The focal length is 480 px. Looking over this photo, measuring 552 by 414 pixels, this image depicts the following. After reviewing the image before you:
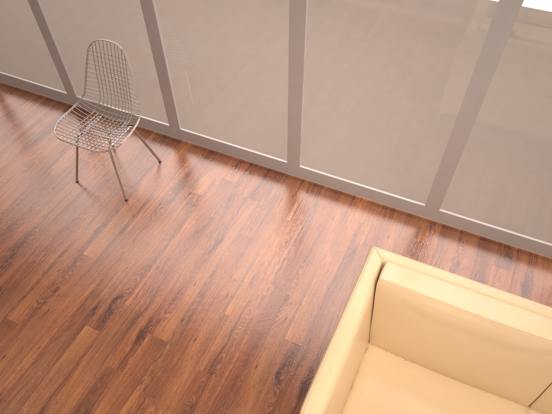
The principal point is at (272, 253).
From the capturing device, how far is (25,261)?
3148 mm

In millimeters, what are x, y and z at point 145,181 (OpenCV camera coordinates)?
(-951, -539, 3571)

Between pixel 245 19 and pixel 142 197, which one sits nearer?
pixel 245 19

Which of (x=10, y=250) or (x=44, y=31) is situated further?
(x=44, y=31)

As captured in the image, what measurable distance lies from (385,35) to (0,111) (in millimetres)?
3352

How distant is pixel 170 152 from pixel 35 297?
149 cm

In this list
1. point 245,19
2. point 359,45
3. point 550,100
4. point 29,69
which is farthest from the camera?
point 29,69

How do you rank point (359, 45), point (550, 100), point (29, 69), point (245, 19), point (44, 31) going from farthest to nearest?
1. point (29, 69)
2. point (44, 31)
3. point (245, 19)
4. point (359, 45)
5. point (550, 100)

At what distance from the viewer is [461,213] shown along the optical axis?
10.3 ft

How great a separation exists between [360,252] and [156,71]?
1912 mm

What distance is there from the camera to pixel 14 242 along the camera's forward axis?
324cm

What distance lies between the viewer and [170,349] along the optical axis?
2.76 meters

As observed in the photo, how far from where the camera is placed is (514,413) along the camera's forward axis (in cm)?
212

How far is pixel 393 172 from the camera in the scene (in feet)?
10.3

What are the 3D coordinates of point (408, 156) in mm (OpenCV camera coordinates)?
(851, -605, 2980)

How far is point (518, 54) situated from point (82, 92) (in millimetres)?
3233

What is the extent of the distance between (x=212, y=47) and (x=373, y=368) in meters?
2.18

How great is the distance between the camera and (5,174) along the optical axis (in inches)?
143

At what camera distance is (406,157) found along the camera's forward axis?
2992 millimetres

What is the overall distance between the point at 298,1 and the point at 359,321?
5.66 ft

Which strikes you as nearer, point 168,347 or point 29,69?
point 168,347

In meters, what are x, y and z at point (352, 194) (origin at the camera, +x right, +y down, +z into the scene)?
(0.58, -0.42, 3.46)

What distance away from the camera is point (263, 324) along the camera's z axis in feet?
9.34
